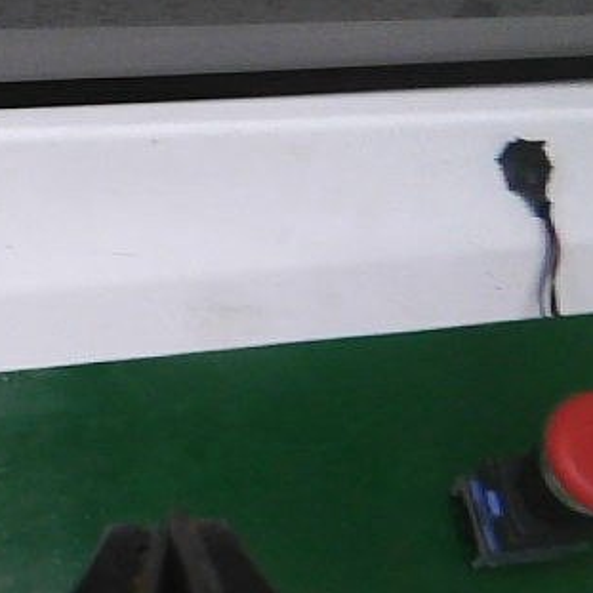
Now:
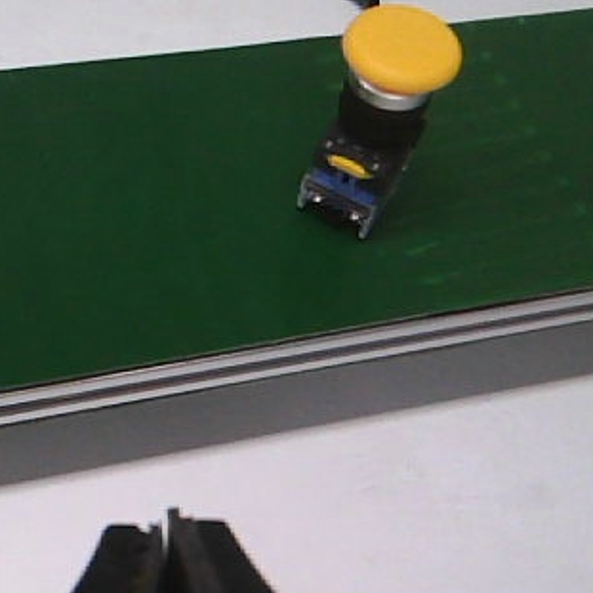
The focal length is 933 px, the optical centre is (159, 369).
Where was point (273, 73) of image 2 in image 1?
[445, 367]
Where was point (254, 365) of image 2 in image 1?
out of view
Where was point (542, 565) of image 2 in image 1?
out of view
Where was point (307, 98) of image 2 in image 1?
[484, 404]
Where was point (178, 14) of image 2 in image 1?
[320, 197]
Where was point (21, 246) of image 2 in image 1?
out of view
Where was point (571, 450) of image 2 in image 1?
out of view
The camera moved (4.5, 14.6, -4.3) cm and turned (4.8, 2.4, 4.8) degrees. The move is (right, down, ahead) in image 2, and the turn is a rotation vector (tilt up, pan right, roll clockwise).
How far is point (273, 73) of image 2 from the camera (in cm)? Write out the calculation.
In image 1: (445, 367)
Lens distortion: small
Corrected for the turn = (445, 367) rotated by (-4.8, -2.4, -4.8) degrees = (405, 423)
Parallax in y = 423 - 73 = 350 px
Pixels from centre = 423 - 369 = 54 px
Depth = (focal length · move down - pixels from centre · move ahead) / parallax = (933 · 14.6 - 54 · (-4.3)) / 350 = (13621.8 - (-232.2)) / 350 = 13854 / 350 = 39.6 cm
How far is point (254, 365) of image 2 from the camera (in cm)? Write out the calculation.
In image 1: out of view, so can't triangulate
Estimated depth ≈ 33.2 cm
